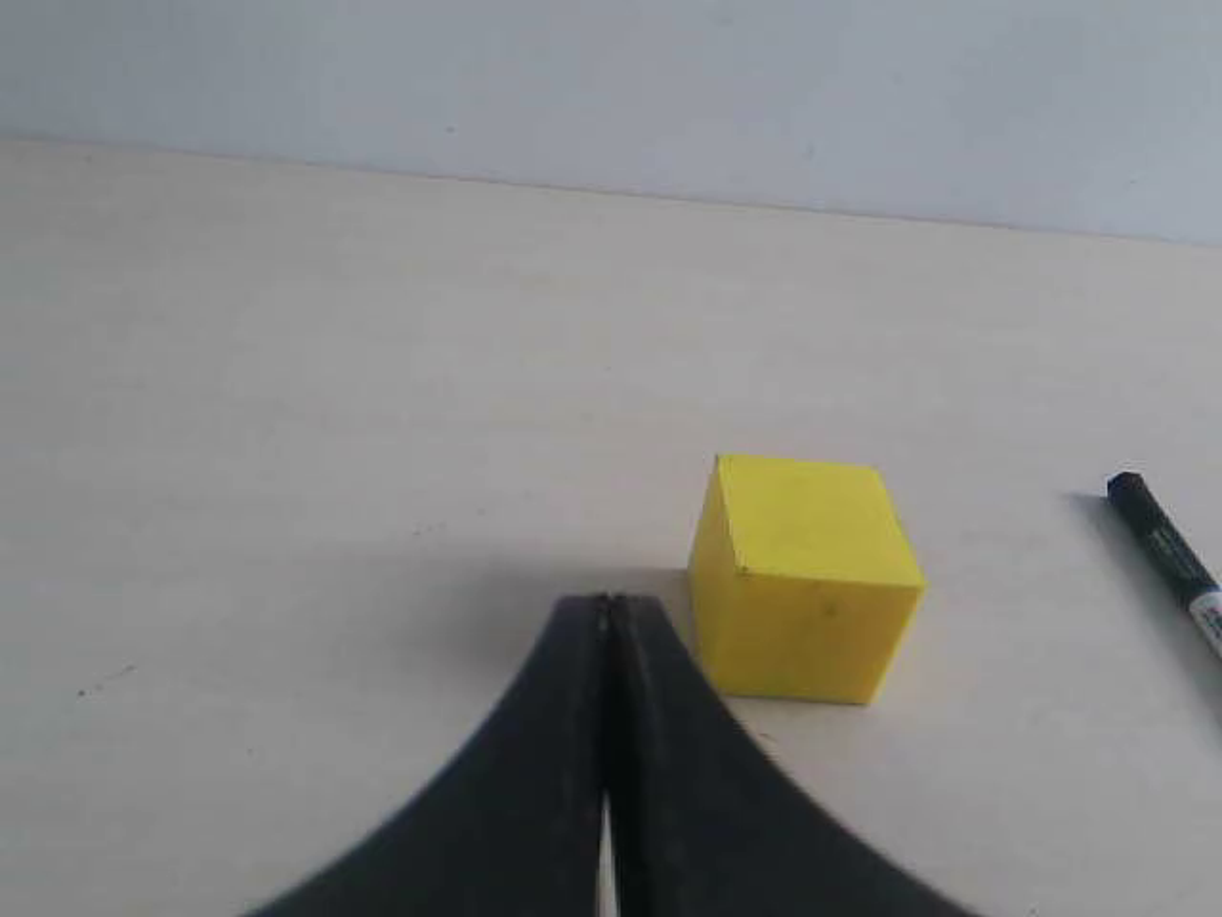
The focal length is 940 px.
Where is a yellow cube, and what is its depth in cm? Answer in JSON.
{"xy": [802, 575], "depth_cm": 29.4}
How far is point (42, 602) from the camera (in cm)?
33.2
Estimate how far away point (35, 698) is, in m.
0.301
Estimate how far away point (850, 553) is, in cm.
30.6
